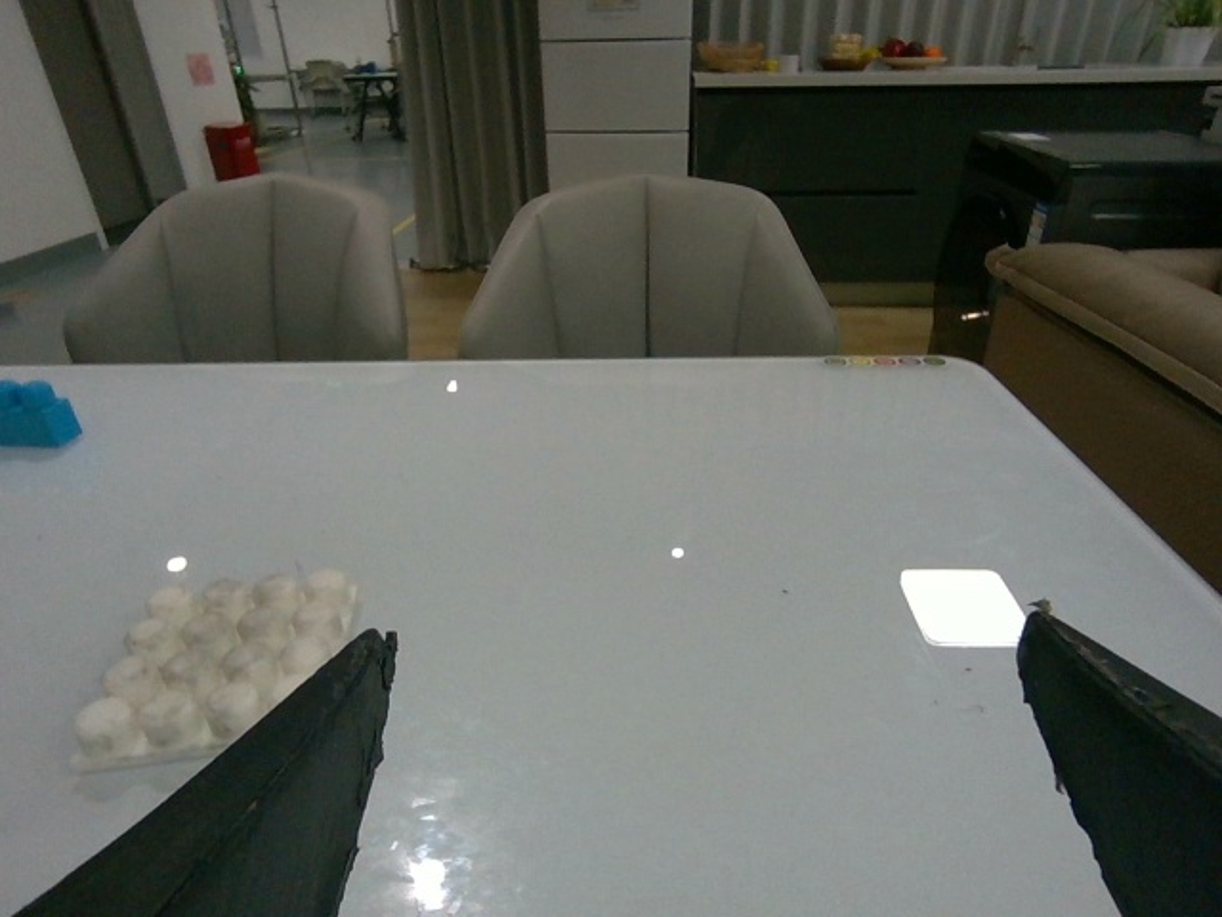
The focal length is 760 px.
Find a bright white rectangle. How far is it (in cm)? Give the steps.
Location: (961, 606)
Endpoints: (911, 608), (1020, 608)
Span in pixels = 1020 − 911 = 109 px
Actual span ≈ 7.4 cm
Distance = focal length × actual span ÷ span in pixels = 760 × 7.4 ÷ 109 = 51.6 cm
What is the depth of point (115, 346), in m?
0.965
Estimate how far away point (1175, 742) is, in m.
0.074
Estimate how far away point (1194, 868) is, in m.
0.073
